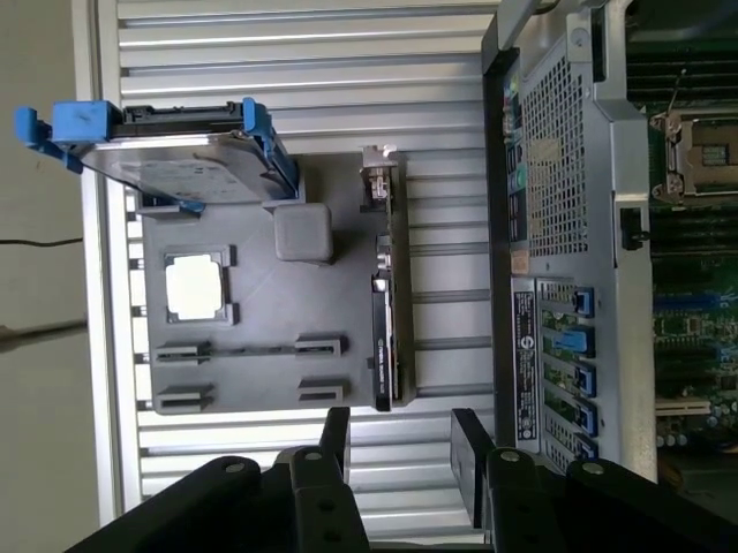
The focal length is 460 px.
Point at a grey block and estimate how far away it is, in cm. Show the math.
Pixel: (302, 232)
Opposite edges: (301, 205), (305, 262)
Apparent size = sqrt((305 - 301)**2 + (262 - 205)**2) = 57 px
Actual size ~ 2.9 cm
Depth = focal length * actual size / apparent size = 460 * 2.9 / 57 = 23.4 cm
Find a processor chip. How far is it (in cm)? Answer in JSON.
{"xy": [195, 286], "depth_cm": 35.5}
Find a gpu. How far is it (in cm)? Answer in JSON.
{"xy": [384, 327], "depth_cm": 29.9}
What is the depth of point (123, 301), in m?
0.38
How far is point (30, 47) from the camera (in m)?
1.20
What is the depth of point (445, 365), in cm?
37.9
